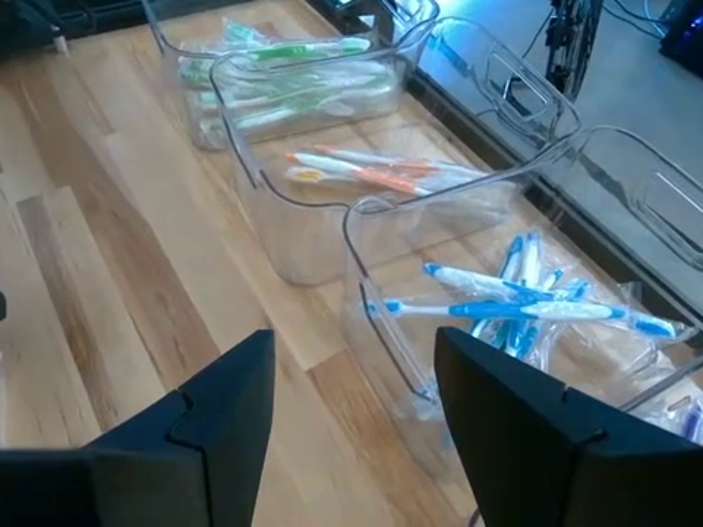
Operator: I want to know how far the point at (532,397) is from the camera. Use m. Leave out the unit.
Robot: 0.072
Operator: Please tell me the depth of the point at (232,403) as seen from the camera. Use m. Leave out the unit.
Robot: 0.068
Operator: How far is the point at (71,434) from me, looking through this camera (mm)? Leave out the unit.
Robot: 278
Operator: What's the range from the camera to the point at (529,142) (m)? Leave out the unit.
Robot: 0.458
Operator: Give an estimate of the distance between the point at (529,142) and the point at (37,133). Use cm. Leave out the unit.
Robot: 46.3
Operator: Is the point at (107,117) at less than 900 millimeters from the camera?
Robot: yes
